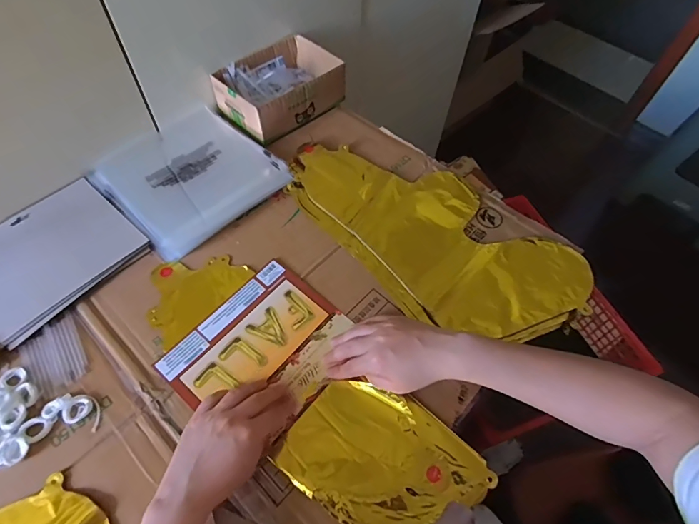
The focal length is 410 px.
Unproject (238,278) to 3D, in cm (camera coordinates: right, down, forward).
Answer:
(-14.2, 2.2, 52.4)

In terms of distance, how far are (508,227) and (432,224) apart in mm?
116

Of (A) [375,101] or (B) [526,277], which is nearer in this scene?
(B) [526,277]

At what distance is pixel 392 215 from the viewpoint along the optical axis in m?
0.58

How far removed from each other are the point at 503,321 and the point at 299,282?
0.854ft

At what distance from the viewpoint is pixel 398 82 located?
4.949ft

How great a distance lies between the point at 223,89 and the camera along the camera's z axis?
0.65 meters

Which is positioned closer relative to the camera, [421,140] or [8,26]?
[8,26]

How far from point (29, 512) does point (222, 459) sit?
0.19m

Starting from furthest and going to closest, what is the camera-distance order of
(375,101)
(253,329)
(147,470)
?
(375,101) → (253,329) → (147,470)

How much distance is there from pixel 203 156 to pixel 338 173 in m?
0.21

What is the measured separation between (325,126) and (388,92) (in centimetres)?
96.8

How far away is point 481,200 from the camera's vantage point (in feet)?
2.04

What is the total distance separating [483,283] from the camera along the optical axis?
1.801 feet

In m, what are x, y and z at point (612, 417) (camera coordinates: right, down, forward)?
(0.239, 0.142, 0.380)

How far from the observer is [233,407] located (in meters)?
0.40

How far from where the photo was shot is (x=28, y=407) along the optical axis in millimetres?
423

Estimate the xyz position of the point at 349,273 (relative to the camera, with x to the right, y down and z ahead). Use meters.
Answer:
(0.000, 0.014, 0.540)

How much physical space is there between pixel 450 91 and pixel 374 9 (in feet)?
1.20

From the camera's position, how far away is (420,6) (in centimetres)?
127.2

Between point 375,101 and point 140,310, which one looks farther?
point 375,101

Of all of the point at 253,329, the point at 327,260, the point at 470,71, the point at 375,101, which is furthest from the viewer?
the point at 470,71

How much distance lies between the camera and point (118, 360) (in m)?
0.46
